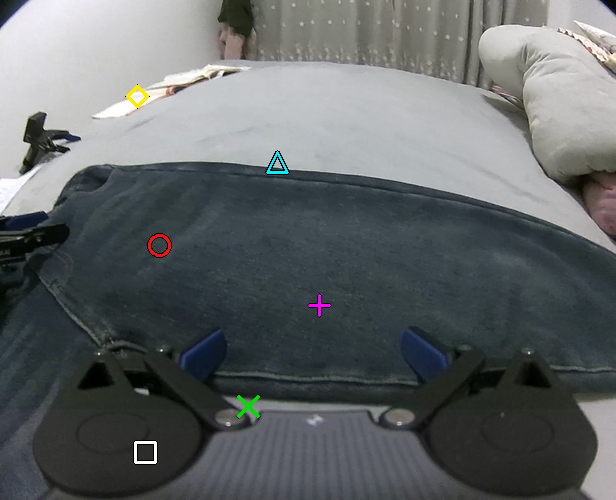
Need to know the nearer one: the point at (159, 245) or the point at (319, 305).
point at (319, 305)
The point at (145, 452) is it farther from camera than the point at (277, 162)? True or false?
False
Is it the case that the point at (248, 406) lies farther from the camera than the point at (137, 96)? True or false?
False
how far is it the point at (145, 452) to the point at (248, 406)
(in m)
0.092
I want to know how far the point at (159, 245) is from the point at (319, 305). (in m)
0.130
